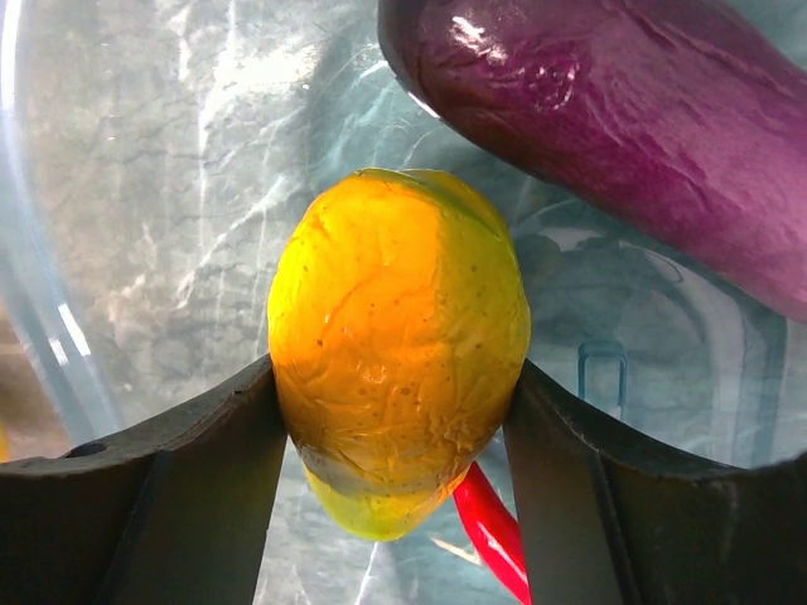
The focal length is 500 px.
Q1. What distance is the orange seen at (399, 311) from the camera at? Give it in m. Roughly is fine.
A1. 0.09 m

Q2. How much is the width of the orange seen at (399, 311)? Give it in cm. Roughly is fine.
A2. 6 cm

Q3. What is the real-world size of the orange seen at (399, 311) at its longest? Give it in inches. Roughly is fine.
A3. 3 in

